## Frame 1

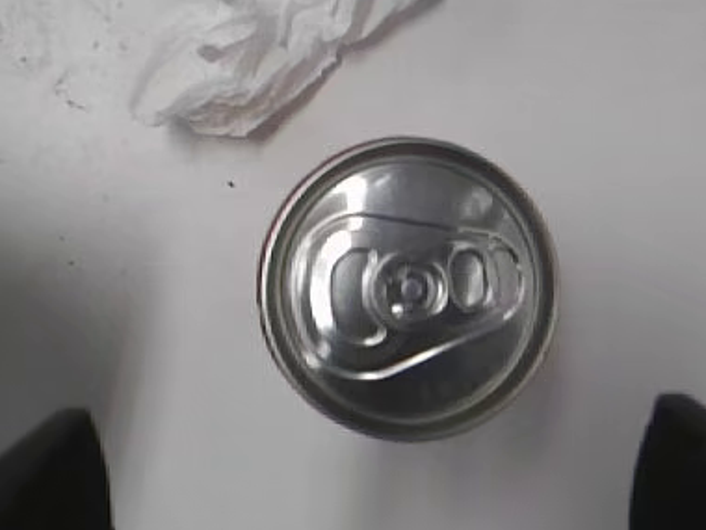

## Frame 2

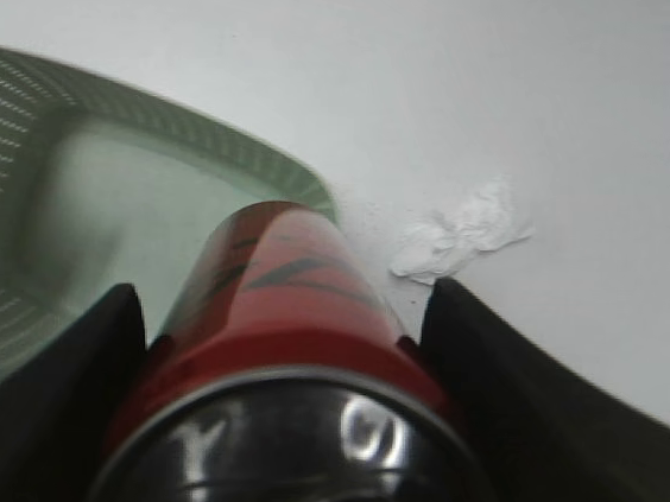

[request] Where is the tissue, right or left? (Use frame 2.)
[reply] Right.
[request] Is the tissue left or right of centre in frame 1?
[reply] Left.
